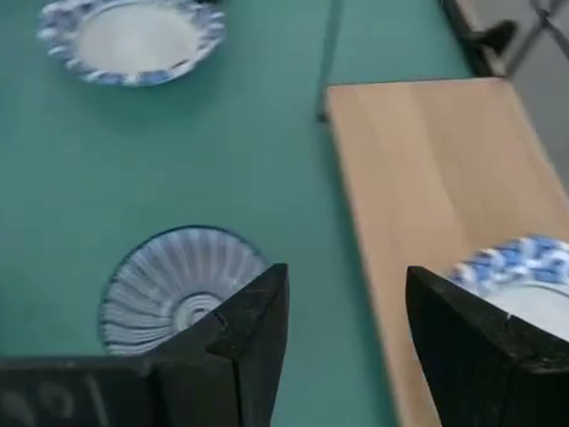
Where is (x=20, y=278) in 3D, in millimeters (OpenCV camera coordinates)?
(-221, 54, 339)

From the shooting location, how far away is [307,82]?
1.479ft

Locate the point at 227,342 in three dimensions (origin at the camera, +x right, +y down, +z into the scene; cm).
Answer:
(-1.0, 2.2, 6.5)

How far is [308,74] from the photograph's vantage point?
1.498 feet

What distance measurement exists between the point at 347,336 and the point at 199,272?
0.443ft

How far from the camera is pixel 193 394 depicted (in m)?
0.05

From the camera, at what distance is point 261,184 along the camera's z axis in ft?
1.27

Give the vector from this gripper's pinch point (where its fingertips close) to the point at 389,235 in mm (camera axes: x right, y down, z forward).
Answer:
(69, -1, 208)

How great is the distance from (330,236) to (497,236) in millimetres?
146

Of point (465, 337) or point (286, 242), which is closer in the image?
point (465, 337)

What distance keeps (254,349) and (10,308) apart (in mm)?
339

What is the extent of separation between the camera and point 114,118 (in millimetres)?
417

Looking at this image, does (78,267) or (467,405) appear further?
(78,267)

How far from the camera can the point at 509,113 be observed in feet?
1.25

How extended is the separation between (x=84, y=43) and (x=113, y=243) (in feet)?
0.81

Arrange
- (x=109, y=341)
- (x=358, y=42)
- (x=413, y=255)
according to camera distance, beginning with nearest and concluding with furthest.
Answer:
(x=109, y=341) → (x=413, y=255) → (x=358, y=42)

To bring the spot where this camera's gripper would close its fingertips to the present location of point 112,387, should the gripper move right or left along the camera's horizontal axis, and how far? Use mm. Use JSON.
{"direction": "left", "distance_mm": 34}

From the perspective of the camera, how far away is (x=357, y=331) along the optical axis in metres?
0.33

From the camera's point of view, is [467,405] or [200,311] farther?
[200,311]

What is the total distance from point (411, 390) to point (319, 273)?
0.12 metres

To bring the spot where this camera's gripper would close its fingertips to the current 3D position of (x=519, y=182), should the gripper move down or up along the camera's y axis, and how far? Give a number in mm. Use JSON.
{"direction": "up", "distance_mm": 48}

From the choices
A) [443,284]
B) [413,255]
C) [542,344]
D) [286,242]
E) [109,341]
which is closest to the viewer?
[542,344]

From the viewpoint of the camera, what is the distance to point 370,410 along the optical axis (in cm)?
29.9

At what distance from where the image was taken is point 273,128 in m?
0.42

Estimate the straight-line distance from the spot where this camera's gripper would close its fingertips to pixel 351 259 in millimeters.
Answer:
252

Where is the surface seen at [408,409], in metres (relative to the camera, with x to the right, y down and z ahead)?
(0.085, 0.135, 0.259)

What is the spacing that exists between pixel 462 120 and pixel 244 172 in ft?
0.74
